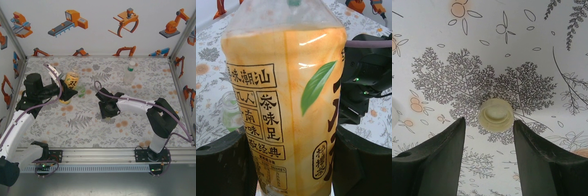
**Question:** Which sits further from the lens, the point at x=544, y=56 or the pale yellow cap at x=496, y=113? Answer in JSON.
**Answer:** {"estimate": "pale yellow cap at x=496, y=113"}

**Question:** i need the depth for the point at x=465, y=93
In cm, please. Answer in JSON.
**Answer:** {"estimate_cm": 15.4}

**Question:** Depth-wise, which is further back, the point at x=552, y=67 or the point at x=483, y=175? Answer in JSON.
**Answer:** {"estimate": "point at x=483, y=175"}

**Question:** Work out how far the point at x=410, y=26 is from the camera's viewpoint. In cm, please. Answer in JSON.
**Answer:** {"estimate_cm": 12.8}

